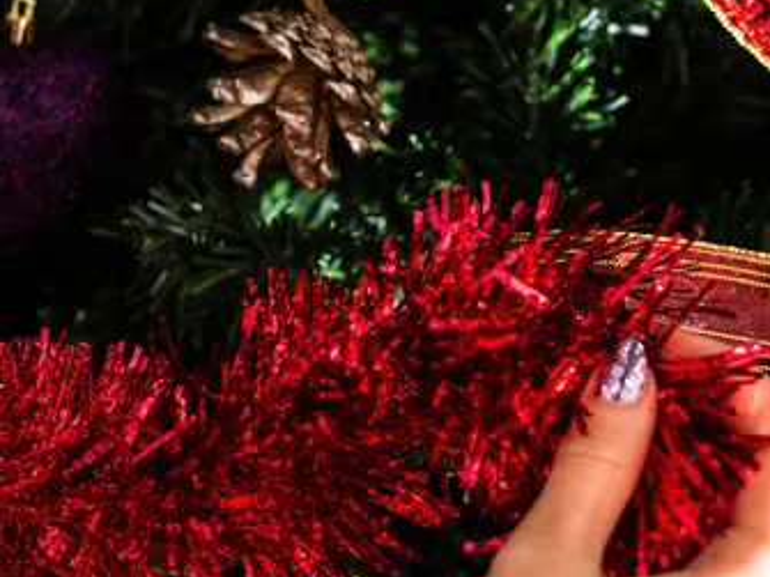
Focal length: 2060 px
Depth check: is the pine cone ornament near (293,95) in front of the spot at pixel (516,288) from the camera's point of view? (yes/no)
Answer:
No.
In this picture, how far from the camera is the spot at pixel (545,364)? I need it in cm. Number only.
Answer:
50.5
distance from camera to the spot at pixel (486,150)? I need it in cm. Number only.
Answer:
65.8
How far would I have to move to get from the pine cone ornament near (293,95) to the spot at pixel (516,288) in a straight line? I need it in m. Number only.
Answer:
0.136
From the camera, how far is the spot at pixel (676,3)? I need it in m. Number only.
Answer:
0.659
